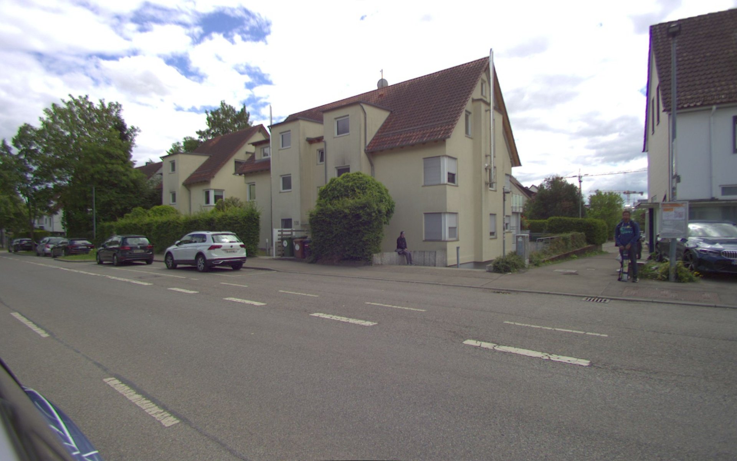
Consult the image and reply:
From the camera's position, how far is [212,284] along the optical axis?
462 inches

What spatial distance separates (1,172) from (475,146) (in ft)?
130

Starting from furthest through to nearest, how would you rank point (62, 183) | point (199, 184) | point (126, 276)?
point (62, 183) > point (199, 184) > point (126, 276)

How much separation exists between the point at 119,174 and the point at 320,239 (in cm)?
3069

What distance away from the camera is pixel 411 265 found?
1615 centimetres

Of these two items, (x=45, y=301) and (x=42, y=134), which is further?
(x=42, y=134)

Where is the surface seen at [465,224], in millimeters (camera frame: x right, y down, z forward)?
(5553, -275, 20689)

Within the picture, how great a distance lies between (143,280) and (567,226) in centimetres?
2836

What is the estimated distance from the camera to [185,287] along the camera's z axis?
11.1 metres

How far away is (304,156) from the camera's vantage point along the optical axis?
80.3 feet

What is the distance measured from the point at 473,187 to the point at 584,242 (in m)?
10.8

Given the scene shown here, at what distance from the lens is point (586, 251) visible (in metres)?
24.3

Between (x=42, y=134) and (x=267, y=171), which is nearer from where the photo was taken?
(x=267, y=171)

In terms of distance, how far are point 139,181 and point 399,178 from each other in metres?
31.8

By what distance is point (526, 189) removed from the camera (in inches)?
2482

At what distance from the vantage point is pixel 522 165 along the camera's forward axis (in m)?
27.1

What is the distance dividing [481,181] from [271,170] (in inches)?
579

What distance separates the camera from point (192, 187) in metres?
34.6

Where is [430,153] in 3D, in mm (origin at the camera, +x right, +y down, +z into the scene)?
(3478, -3738, 19516)

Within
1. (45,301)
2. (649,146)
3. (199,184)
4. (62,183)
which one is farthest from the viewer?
(62,183)

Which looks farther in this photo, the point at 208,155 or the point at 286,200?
the point at 208,155

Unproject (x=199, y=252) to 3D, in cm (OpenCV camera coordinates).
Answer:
(-661, 93, 1555)

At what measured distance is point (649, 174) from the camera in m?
24.0
